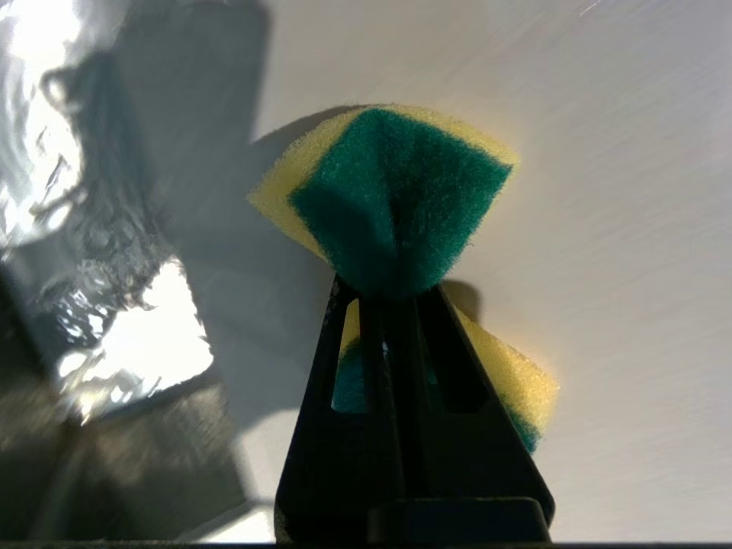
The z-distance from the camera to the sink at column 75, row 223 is 413 millimetres.
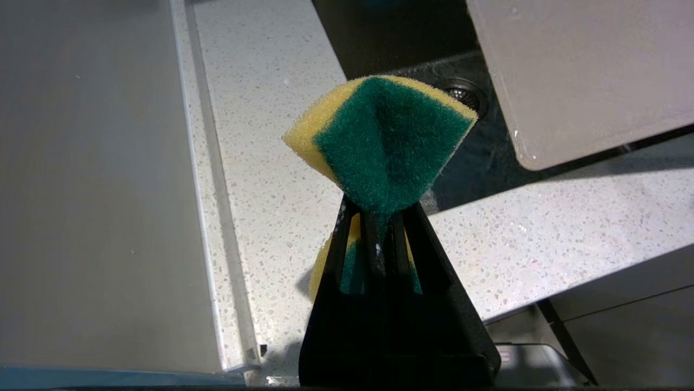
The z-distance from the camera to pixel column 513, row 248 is 315 millimetres.
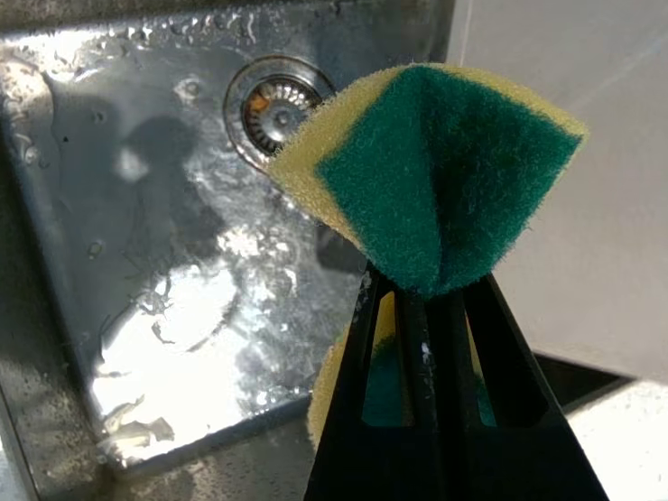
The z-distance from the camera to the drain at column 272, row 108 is 575 millimetres.
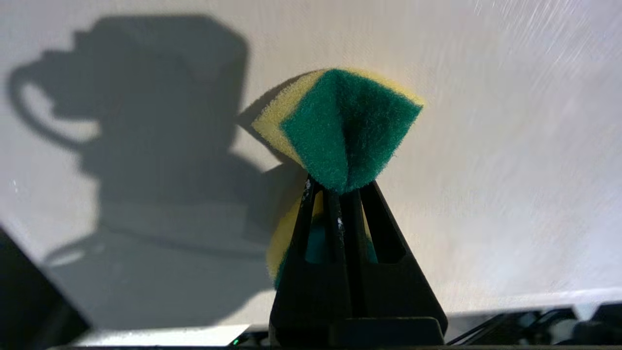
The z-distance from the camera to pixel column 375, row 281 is 81 millimetres.
